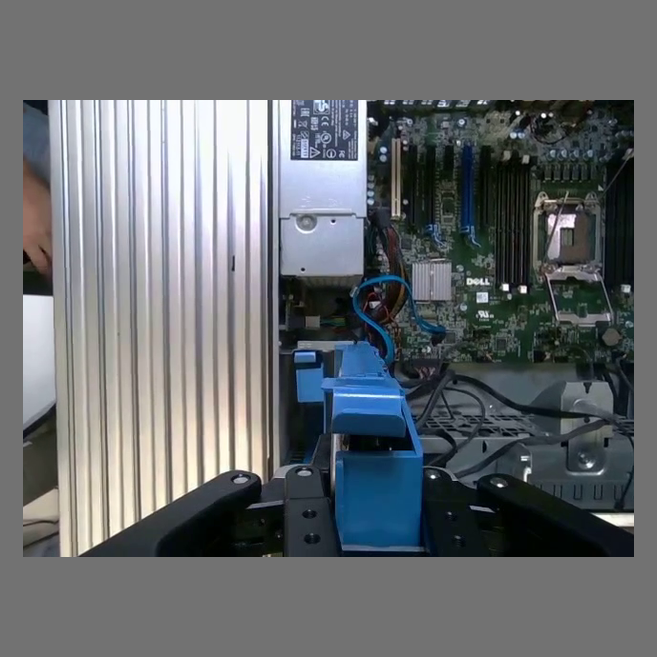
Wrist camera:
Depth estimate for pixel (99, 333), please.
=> 44.3 cm
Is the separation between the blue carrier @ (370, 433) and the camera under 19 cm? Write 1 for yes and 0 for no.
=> 1
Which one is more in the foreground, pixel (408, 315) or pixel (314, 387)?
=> Pixel (314, 387)
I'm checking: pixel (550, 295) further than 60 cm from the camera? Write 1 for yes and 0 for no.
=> 0
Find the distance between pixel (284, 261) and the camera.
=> 28.3 cm
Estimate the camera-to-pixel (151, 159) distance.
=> 43.8 cm
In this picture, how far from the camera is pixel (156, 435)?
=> 44.5 cm
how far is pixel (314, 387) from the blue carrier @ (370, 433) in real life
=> 19.2 cm
